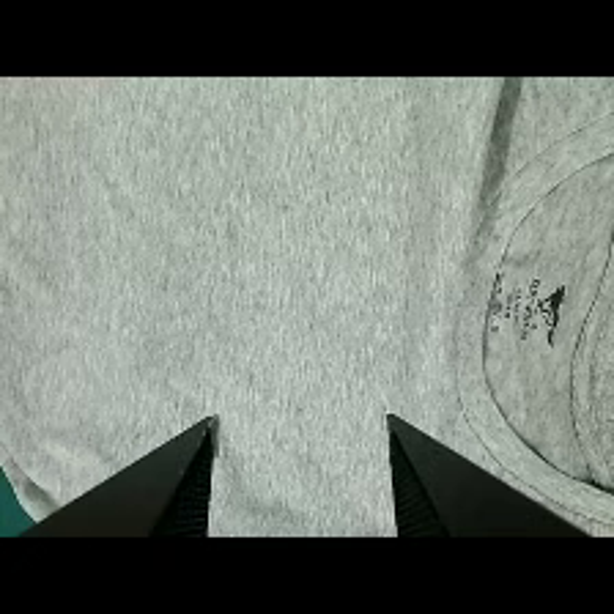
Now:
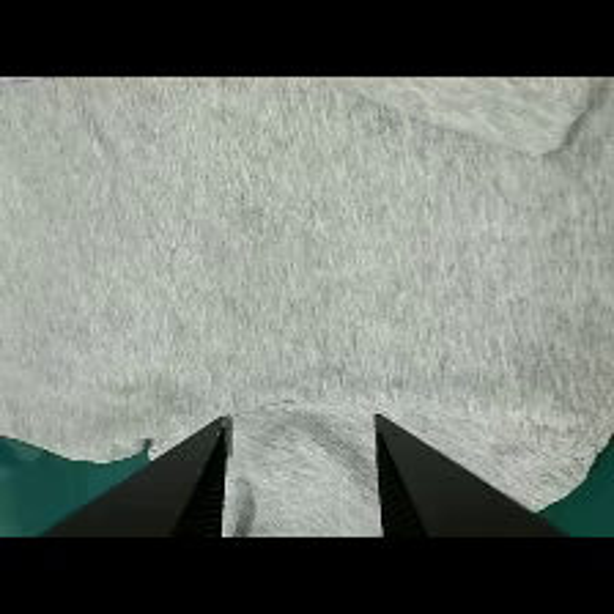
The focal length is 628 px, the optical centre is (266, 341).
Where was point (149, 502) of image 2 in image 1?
on the gripper
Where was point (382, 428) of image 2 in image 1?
on the gripper
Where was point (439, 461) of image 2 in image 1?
on the gripper
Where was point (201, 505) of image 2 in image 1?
on the gripper
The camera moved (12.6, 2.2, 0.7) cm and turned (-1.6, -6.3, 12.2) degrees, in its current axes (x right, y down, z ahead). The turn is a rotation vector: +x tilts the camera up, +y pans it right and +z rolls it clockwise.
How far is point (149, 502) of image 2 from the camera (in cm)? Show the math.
Match in image 1: it moves with the camera, so can't triangulate
Depth by eye ≈ 11.6 cm
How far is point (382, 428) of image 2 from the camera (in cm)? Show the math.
Match in image 1: it moves with the camera, so can't triangulate
Depth by eye ≈ 15.3 cm
